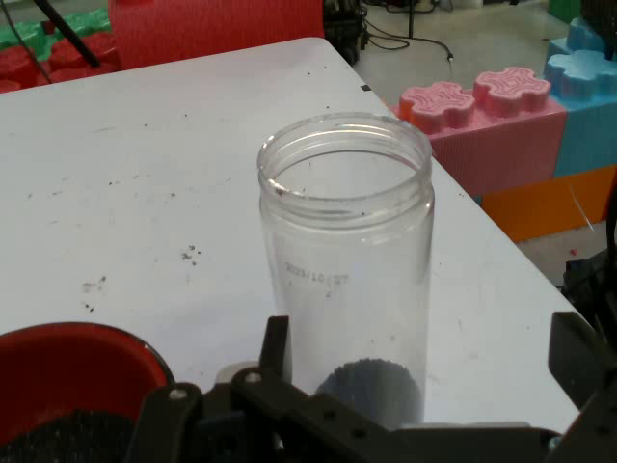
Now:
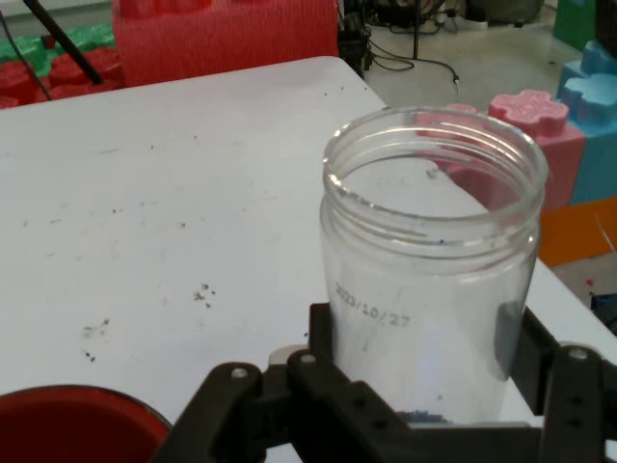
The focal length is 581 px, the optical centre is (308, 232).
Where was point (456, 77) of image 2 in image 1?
[450, 55]
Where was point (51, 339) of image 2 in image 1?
[56, 294]
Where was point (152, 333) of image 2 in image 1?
[145, 287]
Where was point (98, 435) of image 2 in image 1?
[96, 364]
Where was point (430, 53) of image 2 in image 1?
[425, 32]
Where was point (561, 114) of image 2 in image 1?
[543, 89]
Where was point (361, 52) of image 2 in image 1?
[356, 32]
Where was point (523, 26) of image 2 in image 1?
[518, 3]
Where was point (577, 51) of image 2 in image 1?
[568, 28]
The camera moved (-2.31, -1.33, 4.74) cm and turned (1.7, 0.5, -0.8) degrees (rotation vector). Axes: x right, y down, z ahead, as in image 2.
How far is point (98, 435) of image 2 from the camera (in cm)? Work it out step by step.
In image 1: (96, 364)
Lens distortion: small
Corrected for the turn = (96, 364) rotated by (-1.7, -0.5, 0.8) degrees = (87, 380)
Disparity in y = 380 - 435 = -55 px
Pixels from centre = 380 - 232 = 148 px
Depth = (focal length * move down - pixels from centre * move ahead) / disparity = (581 * (-1.33) - 148 * 4.74) / (-55) = (-772.73 - 701.52) / (-55) = -1474.25 / (-55) = 26.8 cm
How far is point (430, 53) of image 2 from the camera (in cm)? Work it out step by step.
In image 1: (425, 32)
Lens distortion: small
Corrected for the turn = (425, 32) rotated by (-1.7, -0.5, 0.8) degrees = (421, 53)
Disparity in x = 421 - 430 = -9 px, too small to triangulate
Depth: about 224.1 cm
